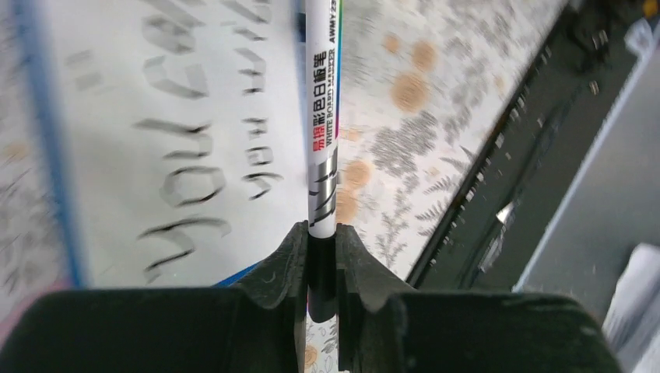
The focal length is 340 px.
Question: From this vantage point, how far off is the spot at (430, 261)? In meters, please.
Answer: Approximately 0.396m.

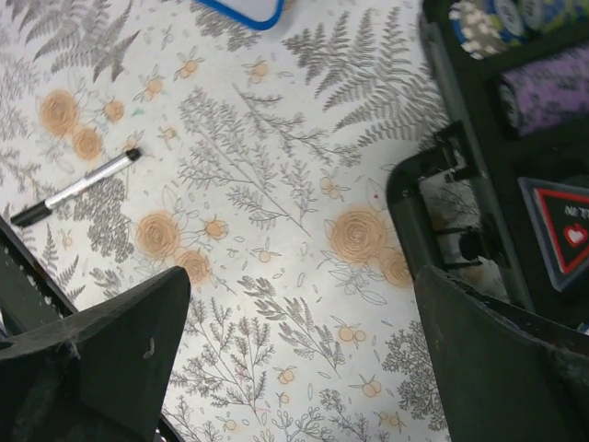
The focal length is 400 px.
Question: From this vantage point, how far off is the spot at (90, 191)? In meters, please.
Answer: Approximately 0.360m.

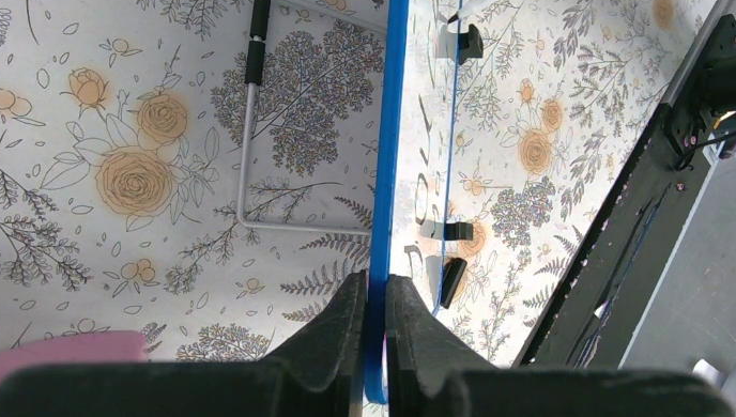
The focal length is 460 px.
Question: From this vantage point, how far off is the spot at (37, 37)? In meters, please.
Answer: Approximately 0.250m.

